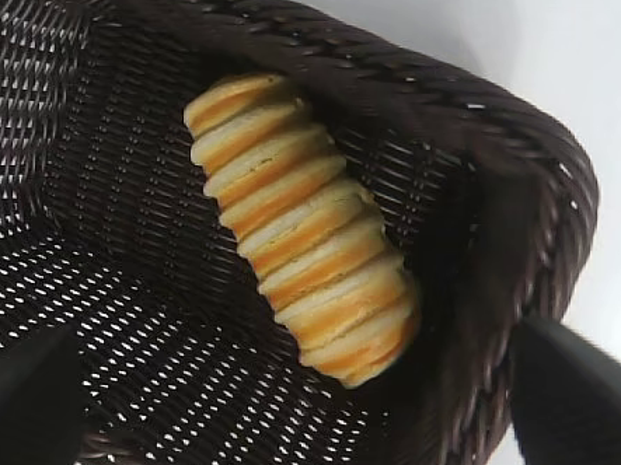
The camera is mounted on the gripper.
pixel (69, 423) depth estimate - 5 inches.
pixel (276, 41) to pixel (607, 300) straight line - 8 inches.
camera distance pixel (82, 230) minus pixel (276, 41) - 6 inches.
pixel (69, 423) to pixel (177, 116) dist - 11 inches.
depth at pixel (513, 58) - 13 inches.
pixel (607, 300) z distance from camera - 13 inches.
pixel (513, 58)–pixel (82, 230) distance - 9 inches.
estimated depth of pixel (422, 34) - 13 inches.
